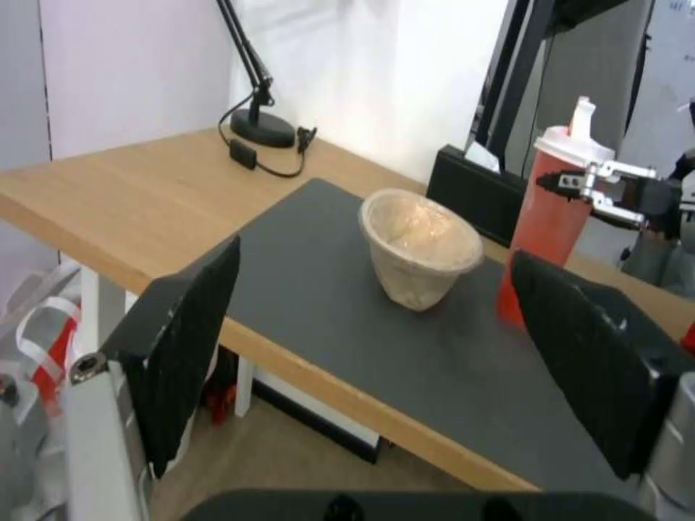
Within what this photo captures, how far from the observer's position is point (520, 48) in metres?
0.70

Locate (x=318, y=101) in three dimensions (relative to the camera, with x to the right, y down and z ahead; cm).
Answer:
(-7.6, -32.2, 94.2)

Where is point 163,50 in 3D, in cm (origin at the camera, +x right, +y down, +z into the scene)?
(-47.9, -41.7, 91.6)

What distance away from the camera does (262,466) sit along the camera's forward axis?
111.1 cm

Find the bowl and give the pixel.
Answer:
[418, 247]

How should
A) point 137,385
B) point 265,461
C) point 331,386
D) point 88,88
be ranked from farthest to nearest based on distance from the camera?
point 265,461 → point 88,88 → point 331,386 → point 137,385

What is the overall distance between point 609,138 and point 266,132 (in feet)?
5.44

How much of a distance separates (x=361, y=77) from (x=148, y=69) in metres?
0.56

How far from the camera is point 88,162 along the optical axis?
0.49 metres

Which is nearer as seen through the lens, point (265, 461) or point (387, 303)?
point (387, 303)

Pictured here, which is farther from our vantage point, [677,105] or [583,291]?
[677,105]

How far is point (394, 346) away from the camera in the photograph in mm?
375

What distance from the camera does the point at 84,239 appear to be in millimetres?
380

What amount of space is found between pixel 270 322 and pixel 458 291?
0.28m

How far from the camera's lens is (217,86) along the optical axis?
1030 millimetres

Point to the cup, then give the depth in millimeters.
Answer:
(554,217), 414 millimeters

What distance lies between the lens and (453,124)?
851mm

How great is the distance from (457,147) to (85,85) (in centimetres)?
91.4

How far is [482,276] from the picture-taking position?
1.830 feet
